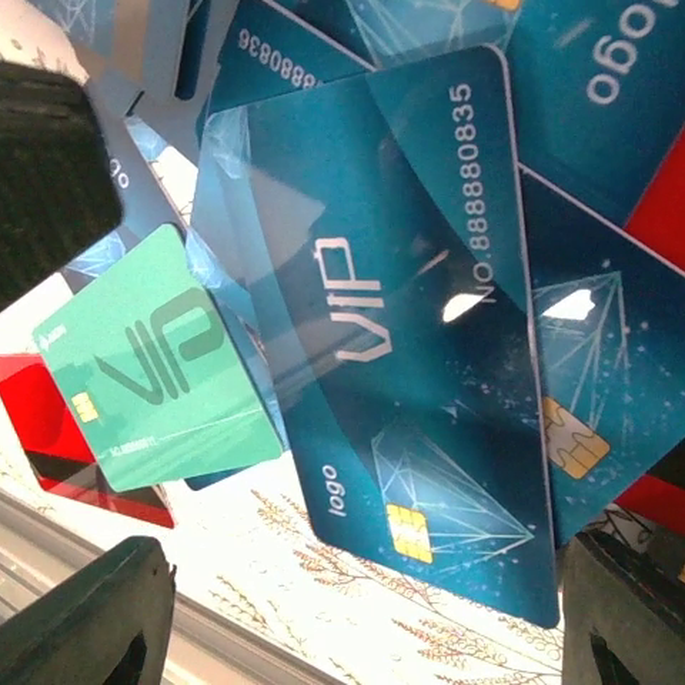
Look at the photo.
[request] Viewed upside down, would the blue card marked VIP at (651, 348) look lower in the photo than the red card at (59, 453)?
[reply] yes
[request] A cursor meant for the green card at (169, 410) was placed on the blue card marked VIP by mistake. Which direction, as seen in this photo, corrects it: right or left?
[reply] left
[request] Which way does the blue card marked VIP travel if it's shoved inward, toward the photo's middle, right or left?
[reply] left
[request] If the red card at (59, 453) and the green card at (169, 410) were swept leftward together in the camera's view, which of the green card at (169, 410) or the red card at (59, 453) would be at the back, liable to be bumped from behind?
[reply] the green card
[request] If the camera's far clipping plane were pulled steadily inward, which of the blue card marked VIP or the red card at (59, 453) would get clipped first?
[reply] the red card
